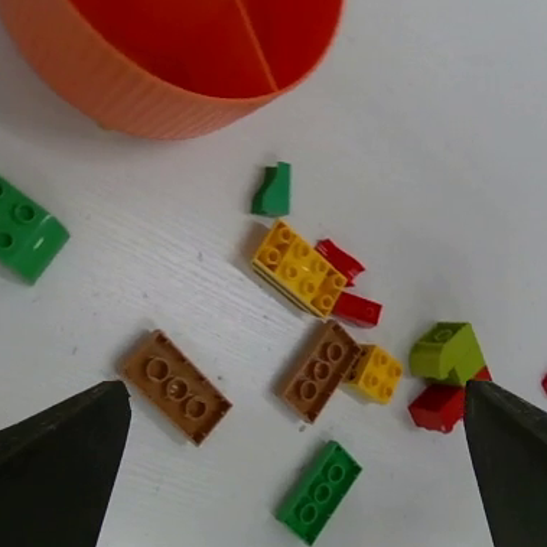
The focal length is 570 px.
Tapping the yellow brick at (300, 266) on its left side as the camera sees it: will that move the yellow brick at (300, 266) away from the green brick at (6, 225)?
Yes.
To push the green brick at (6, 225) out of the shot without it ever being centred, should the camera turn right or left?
Right.
